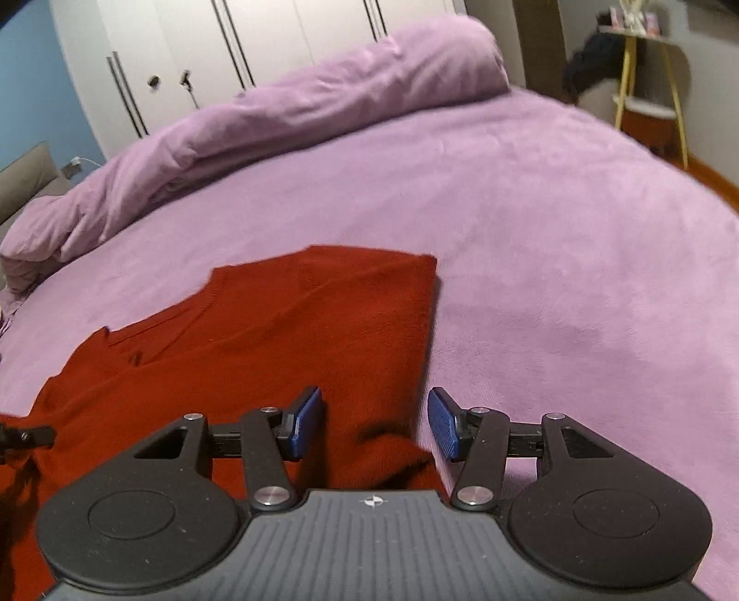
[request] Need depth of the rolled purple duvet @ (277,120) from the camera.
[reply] About 569 mm.
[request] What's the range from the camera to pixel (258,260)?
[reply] About 317 mm.
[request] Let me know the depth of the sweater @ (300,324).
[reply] About 211 mm.
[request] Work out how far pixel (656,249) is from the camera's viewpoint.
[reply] About 187 mm.
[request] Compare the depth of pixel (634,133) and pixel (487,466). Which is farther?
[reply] Pixel (634,133).
